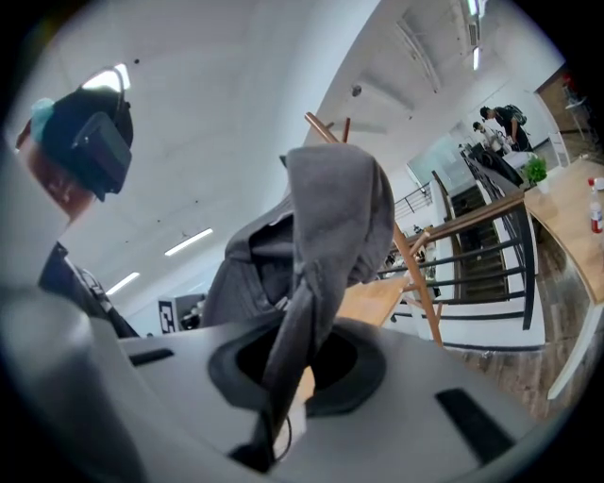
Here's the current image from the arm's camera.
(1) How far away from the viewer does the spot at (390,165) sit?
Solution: 5.44 m
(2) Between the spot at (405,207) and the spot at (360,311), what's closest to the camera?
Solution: The spot at (360,311)
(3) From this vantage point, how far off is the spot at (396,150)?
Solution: 4.82 m
